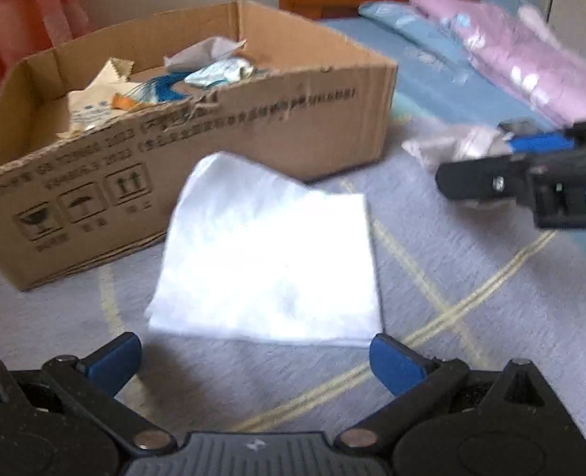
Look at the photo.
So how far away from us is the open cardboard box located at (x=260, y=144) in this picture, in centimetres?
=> 17.4 cm
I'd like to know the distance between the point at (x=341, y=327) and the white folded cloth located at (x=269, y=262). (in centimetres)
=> 4.5 cm
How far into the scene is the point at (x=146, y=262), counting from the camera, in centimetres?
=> 17.4 cm
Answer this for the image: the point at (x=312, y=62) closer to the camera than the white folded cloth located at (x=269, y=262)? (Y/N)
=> N
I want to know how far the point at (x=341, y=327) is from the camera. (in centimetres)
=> 15.3 cm
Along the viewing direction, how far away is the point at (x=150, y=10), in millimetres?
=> 793 mm
